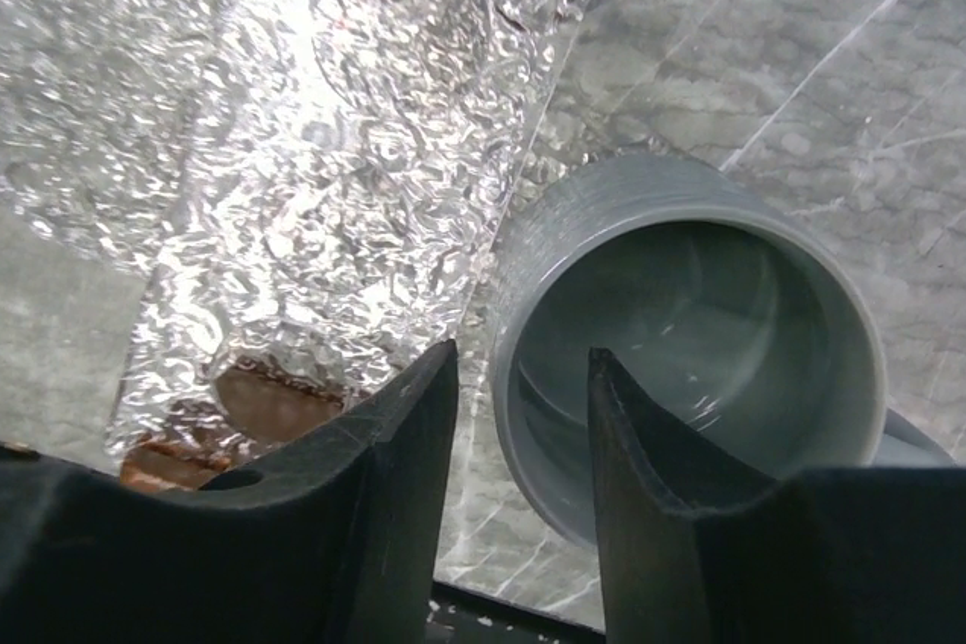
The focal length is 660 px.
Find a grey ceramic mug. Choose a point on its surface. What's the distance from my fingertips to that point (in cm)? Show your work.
Where the fingertips would meet: at (519, 359), depth ≈ 14.9 cm
Grey ceramic mug: at (655, 268), depth ≈ 21.8 cm
Ahead = object depth - fingertip depth = 21.8 - 14.9 = 6.9 cm
Right of the fingertips ≈ 4.2 cm
Down from the fingertips ≈ -2.1 cm
Straight-line distance = √(ahead² + right² + down²) = √(6.9² + 4.2² + (-2.1)²) = 8.3 cm
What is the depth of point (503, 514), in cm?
25.5
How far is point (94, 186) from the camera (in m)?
0.221
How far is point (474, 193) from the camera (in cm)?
22.5
